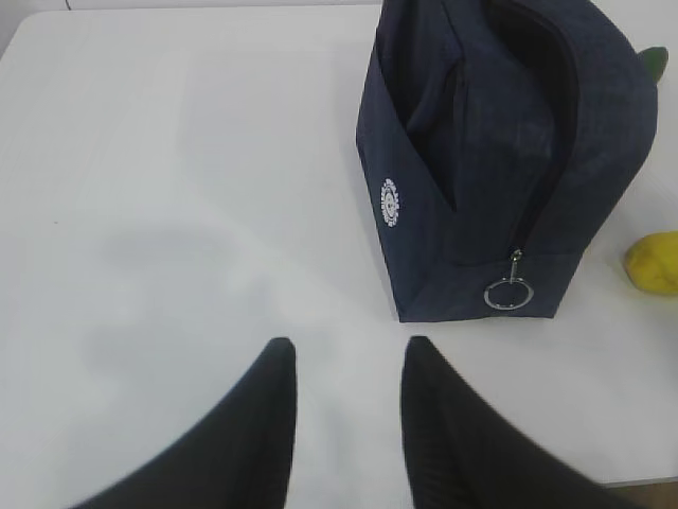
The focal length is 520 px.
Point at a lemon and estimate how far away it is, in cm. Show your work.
Position in the image: (656, 262)
Opposite edges: (650, 234), (650, 293)
Apparent size = 293 − 234 = 59 px
Actual size ≈ 4.4 cm
Depth = focal length × actual size ÷ apparent size = 520 × 4.4 ÷ 59 = 38.8 cm
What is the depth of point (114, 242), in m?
0.41
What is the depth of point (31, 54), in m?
0.56
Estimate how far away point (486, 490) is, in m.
0.06
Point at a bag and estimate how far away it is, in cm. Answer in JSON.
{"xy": [466, 159], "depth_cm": 26.6}
